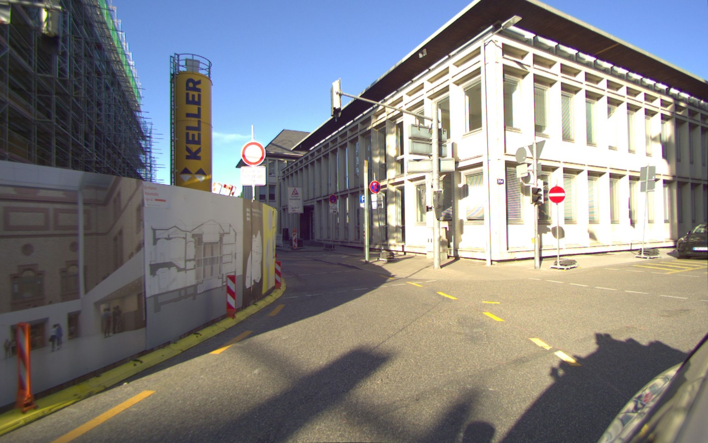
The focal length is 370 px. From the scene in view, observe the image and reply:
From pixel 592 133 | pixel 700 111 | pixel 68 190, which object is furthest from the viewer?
pixel 700 111

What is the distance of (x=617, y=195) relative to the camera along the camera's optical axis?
19212 millimetres

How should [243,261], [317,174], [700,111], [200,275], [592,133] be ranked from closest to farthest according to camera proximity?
[200,275] → [243,261] → [592,133] → [700,111] → [317,174]

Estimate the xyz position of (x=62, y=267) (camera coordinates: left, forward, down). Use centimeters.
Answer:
(272, 347, 46)

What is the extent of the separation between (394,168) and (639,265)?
12.3 meters

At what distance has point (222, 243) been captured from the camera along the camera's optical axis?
240 inches

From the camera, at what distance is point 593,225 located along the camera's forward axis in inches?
695

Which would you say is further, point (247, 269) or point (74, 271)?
point (247, 269)

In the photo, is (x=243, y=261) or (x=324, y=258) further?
(x=324, y=258)

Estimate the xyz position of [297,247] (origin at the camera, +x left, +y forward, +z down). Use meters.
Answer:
(3.73, 26.41, 2.07)

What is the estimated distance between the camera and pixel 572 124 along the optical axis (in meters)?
17.0

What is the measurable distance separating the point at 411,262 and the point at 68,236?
13.1 m

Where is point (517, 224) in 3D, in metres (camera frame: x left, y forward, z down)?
(-6.85, 14.94, 0.28)

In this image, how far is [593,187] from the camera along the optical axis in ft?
58.5

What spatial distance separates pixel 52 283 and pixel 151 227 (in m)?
1.25

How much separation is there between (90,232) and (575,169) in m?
18.9

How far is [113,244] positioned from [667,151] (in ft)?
93.1

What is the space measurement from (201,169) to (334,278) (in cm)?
1607

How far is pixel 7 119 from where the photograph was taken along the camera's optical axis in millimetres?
15880

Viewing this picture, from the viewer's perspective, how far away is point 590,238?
1695cm

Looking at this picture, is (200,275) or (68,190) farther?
(200,275)

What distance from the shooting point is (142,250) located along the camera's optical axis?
4.36 m

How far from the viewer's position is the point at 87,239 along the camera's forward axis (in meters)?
3.72
